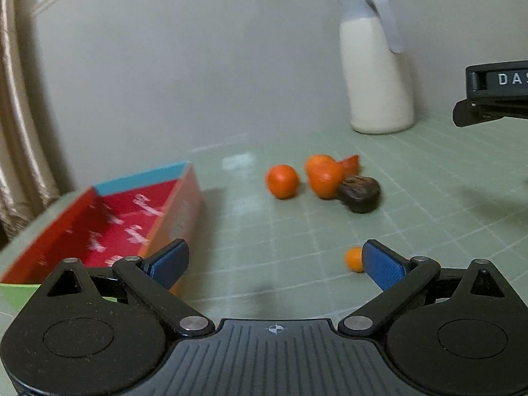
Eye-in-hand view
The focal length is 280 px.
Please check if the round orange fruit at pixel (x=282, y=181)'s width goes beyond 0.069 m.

no

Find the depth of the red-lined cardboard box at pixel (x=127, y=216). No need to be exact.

0.36 m

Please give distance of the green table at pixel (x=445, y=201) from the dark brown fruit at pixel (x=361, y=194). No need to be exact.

0.09 m

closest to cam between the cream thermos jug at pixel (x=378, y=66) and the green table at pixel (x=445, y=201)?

the green table

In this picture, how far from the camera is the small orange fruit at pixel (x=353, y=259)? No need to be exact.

0.19 m

